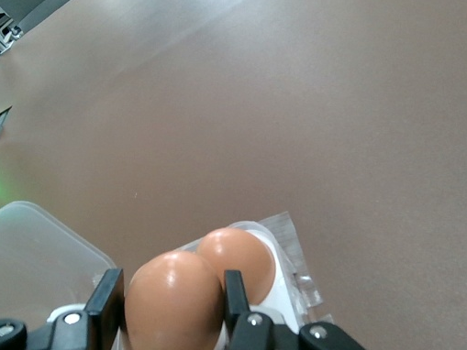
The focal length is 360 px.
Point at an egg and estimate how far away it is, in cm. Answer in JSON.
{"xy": [229, 248], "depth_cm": 17.9}
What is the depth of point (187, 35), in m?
0.505
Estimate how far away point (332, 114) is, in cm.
27.5
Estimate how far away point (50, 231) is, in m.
0.186
